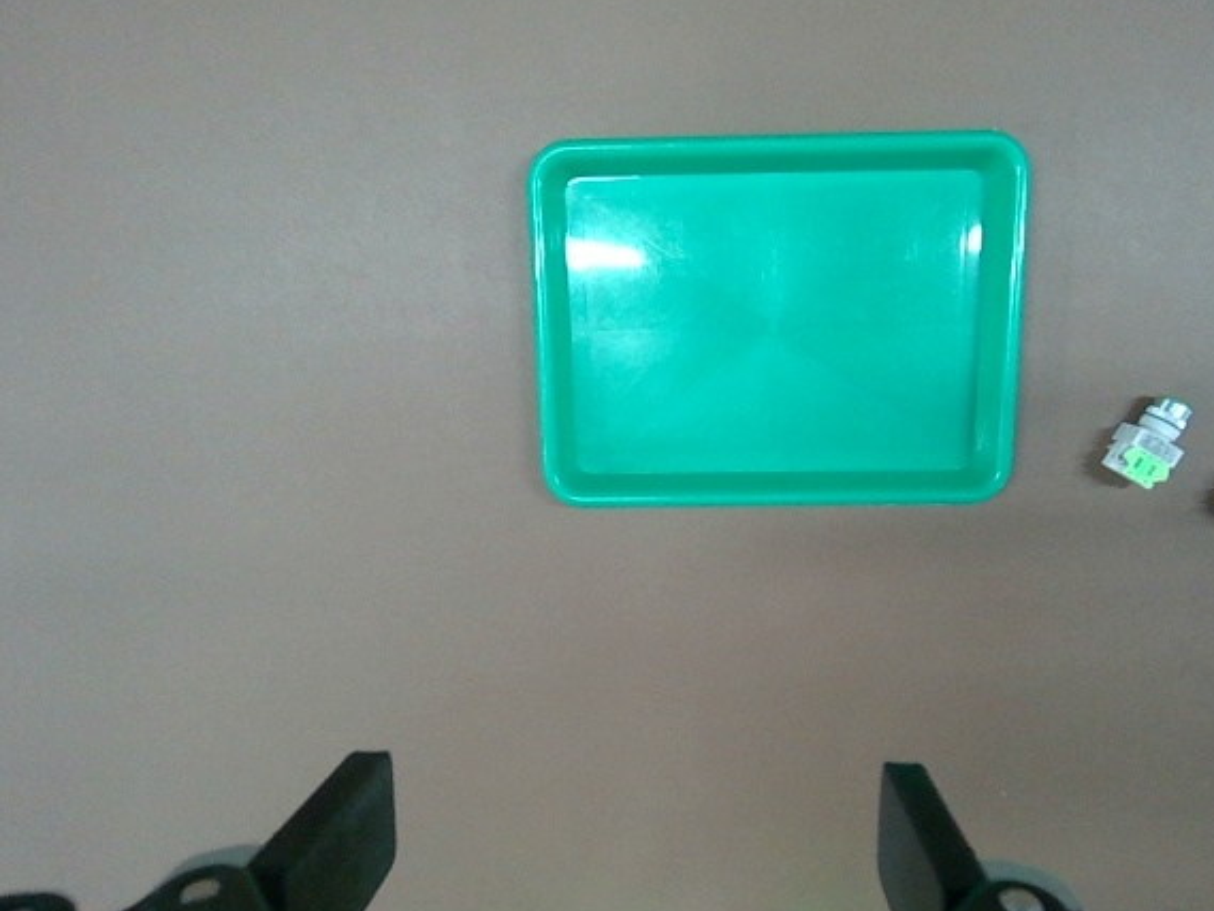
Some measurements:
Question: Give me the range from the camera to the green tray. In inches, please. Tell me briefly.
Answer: The green tray is at a depth of 23.4 in.

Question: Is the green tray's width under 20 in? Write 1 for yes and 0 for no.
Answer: 1

